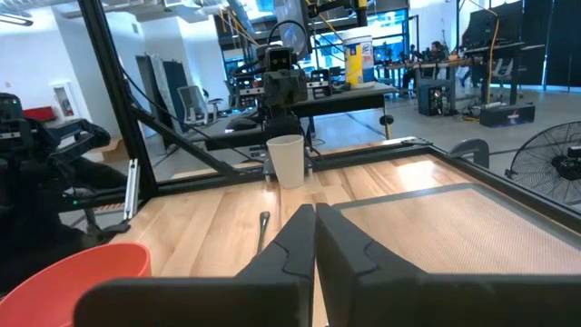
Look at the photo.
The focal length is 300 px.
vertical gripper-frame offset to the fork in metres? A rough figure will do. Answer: down 0.23
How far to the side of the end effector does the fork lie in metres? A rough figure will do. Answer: left 0.05
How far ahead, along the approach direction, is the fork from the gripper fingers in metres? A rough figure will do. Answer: 0.34
